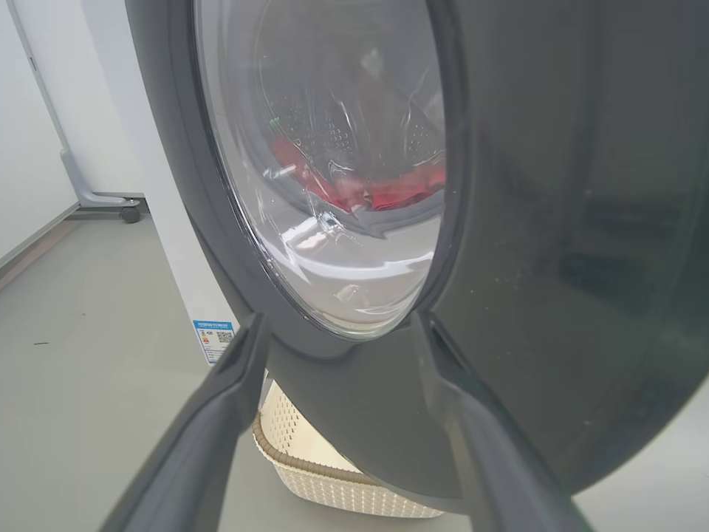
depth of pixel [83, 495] 45.1 cm
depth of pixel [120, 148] 90.0 cm
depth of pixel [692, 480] 48.4 cm
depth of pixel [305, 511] 44.8 cm
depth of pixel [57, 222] 88.3 cm
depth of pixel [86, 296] 75.7 cm
